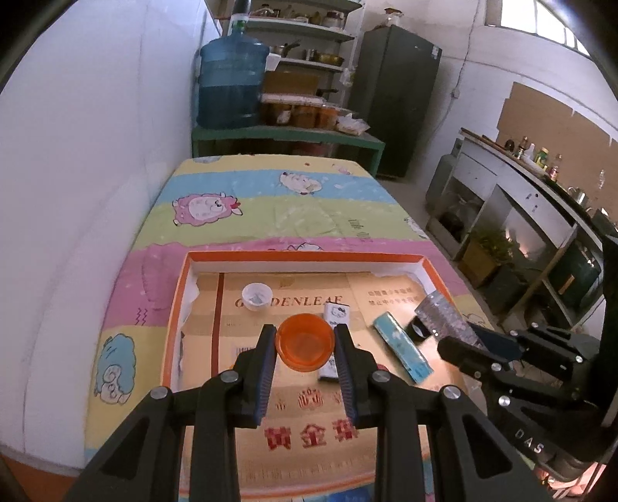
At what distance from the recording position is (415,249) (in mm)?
366

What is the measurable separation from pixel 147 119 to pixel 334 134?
2.452 feet

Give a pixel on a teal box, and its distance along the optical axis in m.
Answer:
[402, 351], 0.210 m

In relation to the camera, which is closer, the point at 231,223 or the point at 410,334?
the point at 410,334

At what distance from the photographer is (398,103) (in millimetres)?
1526

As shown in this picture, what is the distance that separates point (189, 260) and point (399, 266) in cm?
26.0

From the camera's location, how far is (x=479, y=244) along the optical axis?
1058 millimetres

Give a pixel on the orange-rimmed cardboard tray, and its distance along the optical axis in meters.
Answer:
(309, 257), 0.268 meters

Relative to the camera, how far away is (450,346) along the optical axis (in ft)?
0.431

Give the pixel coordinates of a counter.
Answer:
(522,201)

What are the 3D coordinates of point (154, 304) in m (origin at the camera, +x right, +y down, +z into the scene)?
(-0.162, 0.038, 0.216)

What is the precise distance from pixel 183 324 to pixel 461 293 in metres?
0.372

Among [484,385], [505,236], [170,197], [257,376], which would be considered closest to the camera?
[257,376]

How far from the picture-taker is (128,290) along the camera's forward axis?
0.220 m

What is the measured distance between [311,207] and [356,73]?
1.987 m

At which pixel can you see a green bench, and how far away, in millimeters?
(286, 137), 825 millimeters

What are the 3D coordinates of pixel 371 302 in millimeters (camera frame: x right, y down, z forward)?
(76, 39, 263)

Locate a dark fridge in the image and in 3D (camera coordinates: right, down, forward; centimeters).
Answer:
[398, 100], at (77.7, -140.6, 151.1)

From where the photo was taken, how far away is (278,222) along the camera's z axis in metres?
0.353

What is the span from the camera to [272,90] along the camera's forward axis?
30.60 inches

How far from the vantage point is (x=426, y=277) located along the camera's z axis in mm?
291

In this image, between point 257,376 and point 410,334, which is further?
point 410,334

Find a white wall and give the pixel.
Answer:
(97, 174)
